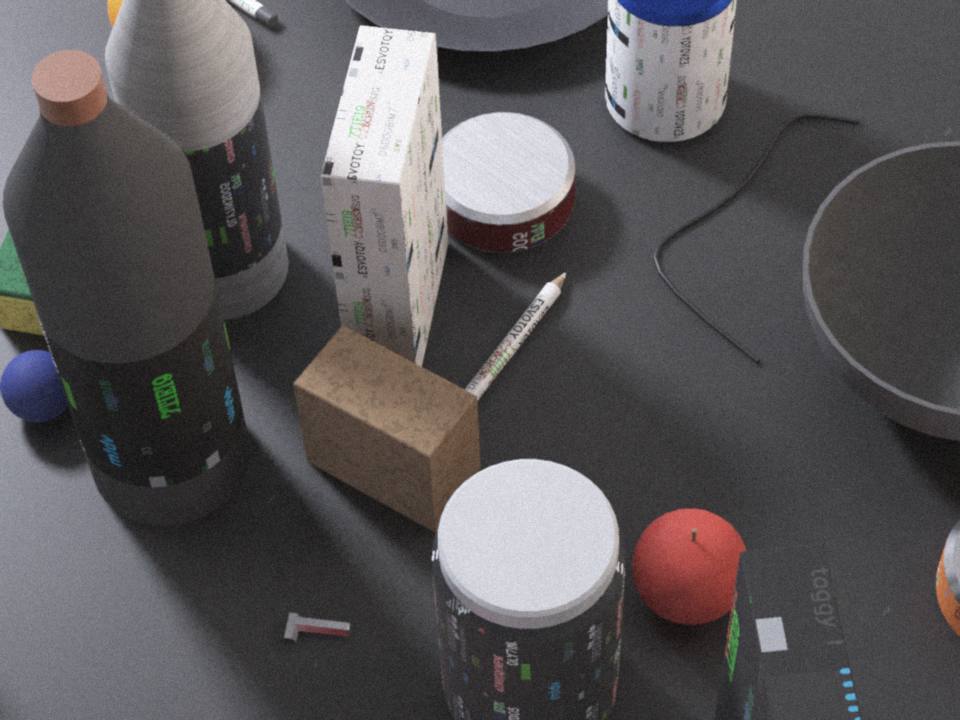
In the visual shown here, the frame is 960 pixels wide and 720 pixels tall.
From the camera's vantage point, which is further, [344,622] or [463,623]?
[344,622]

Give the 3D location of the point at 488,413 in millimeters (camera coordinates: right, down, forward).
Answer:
(5, 30, 1183)

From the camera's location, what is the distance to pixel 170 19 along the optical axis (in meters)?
1.046

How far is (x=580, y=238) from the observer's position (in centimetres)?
125.1

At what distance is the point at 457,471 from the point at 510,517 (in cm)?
16.0

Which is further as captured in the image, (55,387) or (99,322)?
(55,387)

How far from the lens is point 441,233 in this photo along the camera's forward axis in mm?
1217

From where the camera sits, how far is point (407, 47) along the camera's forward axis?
1.099 m

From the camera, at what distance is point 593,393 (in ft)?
3.899

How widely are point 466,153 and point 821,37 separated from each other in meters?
0.255

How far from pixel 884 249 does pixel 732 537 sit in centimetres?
22.7

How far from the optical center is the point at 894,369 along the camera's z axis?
1.188 metres

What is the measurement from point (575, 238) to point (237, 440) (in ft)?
0.813

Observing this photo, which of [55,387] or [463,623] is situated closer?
[463,623]

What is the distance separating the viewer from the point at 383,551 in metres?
1.135

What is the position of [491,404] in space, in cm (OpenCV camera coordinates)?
(0.6, 2.5, 118.6)

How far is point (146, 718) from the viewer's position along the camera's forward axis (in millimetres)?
1083
